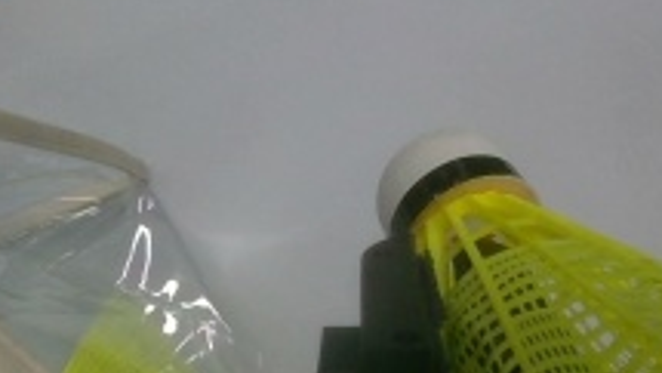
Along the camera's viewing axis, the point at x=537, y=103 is 0.434 meters out.
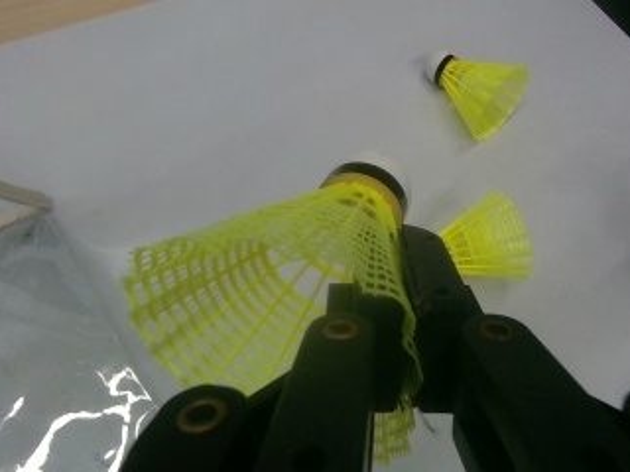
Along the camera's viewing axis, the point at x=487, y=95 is 0.310 meters out.
